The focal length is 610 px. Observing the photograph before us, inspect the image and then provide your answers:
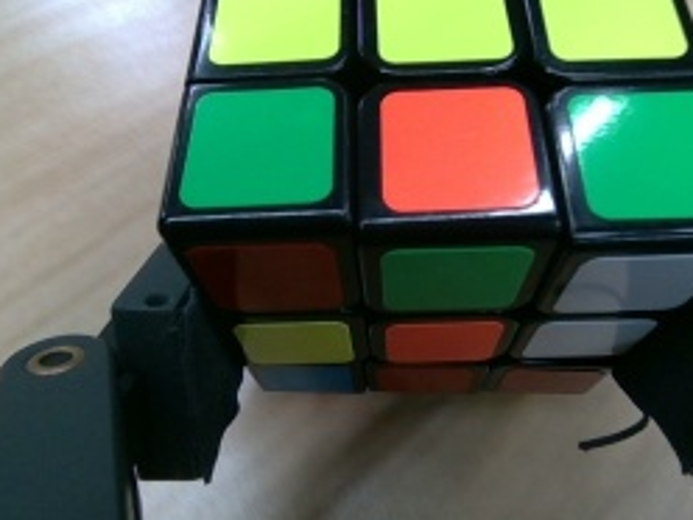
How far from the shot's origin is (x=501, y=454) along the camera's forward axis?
110 mm

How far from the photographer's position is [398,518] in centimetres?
10.7

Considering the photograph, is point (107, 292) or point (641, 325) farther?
point (107, 292)

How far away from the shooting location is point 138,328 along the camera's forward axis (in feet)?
0.230

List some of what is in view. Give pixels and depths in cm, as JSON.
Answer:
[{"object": "cube", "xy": [456, 127], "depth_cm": 6.0}]

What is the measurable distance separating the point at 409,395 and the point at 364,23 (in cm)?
7.3

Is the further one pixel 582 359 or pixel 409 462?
pixel 409 462

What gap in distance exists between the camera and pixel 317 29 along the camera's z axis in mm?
65

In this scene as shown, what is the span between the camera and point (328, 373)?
0.090 m

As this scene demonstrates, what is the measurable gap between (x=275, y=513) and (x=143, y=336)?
0.053 m

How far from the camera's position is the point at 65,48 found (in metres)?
0.161

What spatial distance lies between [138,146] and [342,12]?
0.307 ft

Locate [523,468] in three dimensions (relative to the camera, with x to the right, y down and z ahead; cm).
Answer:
(3.2, 3.7, 10.9)

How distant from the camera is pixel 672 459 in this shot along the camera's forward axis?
0.353 ft

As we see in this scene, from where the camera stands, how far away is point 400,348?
0.081 meters

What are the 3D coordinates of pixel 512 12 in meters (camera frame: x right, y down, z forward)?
(0.018, -0.027, 0.065)
